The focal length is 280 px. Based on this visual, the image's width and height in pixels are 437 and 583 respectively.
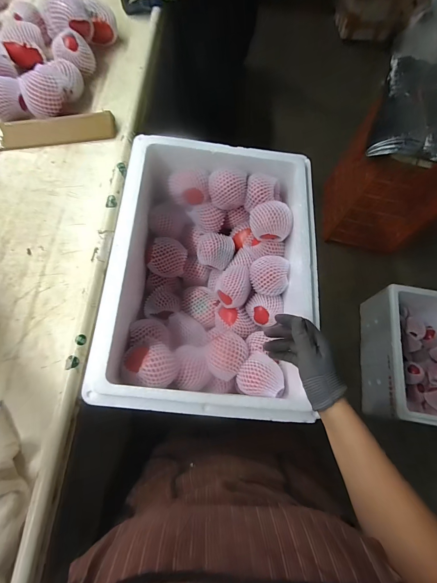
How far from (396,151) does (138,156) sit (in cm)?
86.7

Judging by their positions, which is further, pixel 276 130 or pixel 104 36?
pixel 276 130

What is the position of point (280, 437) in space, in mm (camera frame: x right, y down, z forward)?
(134, 317, 614)

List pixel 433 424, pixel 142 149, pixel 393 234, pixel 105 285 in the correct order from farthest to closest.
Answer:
pixel 393 234, pixel 433 424, pixel 142 149, pixel 105 285

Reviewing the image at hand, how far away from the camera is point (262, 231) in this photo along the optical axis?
578 mm

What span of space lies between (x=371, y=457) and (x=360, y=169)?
117.0 cm

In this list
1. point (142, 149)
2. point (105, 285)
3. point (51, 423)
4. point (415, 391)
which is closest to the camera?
point (51, 423)

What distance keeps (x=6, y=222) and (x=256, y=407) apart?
0.55 m

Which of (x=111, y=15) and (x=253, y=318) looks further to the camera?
(x=111, y=15)

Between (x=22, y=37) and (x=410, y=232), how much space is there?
5.200ft

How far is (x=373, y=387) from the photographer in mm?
1157

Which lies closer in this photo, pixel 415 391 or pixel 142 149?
pixel 142 149

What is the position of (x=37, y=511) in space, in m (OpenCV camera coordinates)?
(-0.229, 0.277, 0.355)

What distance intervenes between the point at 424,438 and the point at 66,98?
165.0 cm

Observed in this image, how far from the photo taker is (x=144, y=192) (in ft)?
1.80

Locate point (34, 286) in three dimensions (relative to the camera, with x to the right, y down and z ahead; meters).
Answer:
(-0.316, -0.008, 0.484)

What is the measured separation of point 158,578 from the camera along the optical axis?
0.630ft

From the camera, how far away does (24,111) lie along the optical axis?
594 mm

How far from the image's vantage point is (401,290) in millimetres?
1192

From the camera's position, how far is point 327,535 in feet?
0.77

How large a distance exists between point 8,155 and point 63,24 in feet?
1.03

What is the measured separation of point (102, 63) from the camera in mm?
711

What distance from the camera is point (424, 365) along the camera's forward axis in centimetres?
118.9
